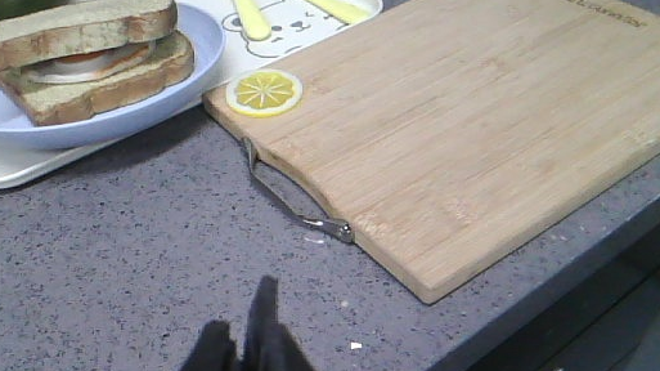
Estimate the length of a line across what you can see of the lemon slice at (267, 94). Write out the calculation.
Real size ≈ 5.6 cm
Edge pixels: (225, 94), (301, 94)
Size in pixels = 301 - 225 = 76 px
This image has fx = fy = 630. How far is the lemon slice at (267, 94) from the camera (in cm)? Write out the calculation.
Depth = focal length × real size / size in pixels = 630 × 5.6 / 76 = 46.4 cm
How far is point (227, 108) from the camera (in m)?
0.457
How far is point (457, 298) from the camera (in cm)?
34.2
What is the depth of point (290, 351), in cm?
10.6
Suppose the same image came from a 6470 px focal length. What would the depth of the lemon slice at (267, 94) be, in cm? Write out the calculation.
Depth = focal length × real size / size in pixels = 6470 × 5.6 / 76 = 476.7 cm
